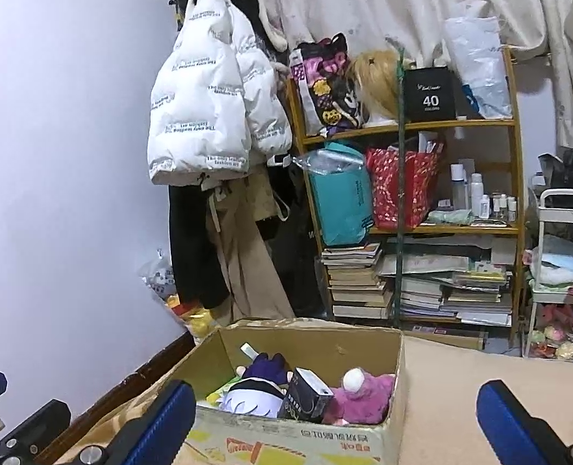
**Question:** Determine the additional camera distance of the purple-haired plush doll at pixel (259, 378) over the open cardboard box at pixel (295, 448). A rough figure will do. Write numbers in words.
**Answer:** ten centimetres

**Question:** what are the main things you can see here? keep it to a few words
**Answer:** cardboard box of plush toys, bookshelf, hanging clothes

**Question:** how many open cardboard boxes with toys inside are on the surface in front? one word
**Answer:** one

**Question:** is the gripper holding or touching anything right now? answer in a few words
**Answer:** no, nothing

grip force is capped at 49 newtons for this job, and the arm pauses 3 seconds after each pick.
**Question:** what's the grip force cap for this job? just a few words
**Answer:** 49 newtons

